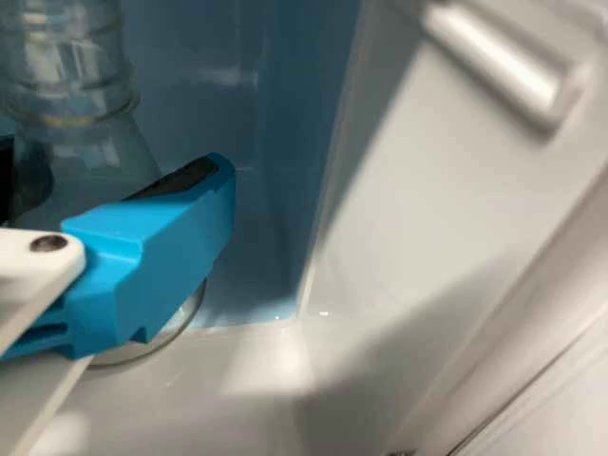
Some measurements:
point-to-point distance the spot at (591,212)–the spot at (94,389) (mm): 189
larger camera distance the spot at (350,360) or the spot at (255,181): spot at (255,181)
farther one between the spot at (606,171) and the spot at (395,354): spot at (395,354)
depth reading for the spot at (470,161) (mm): 80
